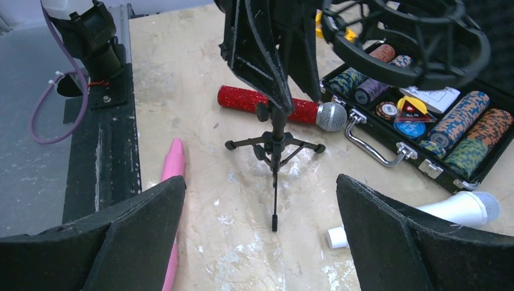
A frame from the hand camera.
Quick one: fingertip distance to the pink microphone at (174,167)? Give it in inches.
~11.3 inches.
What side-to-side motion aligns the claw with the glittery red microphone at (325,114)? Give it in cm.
Right: 10.9 centimetres.
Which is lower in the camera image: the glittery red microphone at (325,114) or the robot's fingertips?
The robot's fingertips.
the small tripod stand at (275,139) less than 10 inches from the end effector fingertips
Yep.
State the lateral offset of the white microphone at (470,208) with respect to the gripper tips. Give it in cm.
Right: 27.6 centimetres.
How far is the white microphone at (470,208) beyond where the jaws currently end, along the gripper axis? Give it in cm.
~9.5 centimetres.
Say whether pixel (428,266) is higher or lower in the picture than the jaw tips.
Lower.
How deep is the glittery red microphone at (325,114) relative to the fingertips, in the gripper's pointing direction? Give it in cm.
~25.9 centimetres.
